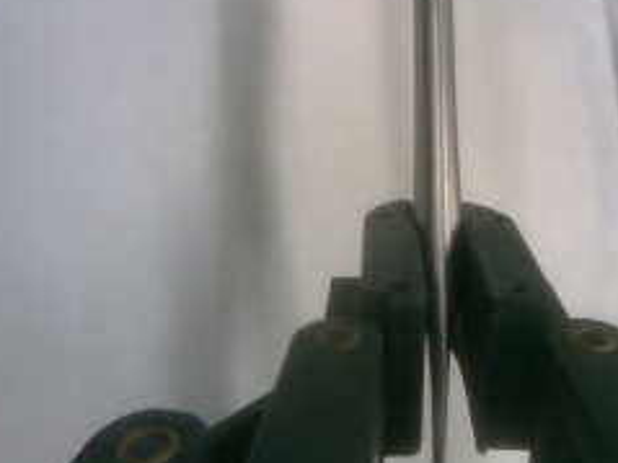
How long would a straight line from the metal utensil at (433, 68) to the point at (164, 283) be (cm)? Tell me briefly.
Approximately 7.3cm.
Depth difference? the point at (153, 234) vs. the metal utensil at (433, 68). Answer in cm. Tell me briefly.
4.0cm behind.
Has the point at (505, 231) got more than 5.2cm of space between it and the camera? Yes or no?
Yes
What is the depth value of the point at (16, 371) (cm)? Tell me briefly.
The camera is 11.2cm from the point at (16, 371).
